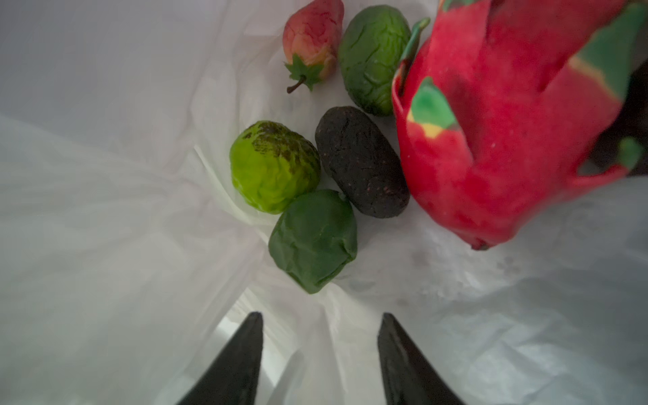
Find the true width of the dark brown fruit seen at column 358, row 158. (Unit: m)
Something like 0.044 m.

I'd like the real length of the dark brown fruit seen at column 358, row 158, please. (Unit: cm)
8.6 cm end to end.

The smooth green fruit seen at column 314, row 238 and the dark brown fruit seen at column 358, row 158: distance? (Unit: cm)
Straight line: 5.9 cm.

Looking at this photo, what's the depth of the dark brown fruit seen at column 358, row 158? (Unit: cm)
Around 15.1 cm.

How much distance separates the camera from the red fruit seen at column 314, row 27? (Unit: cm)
Somewhere near 18.0 cm.

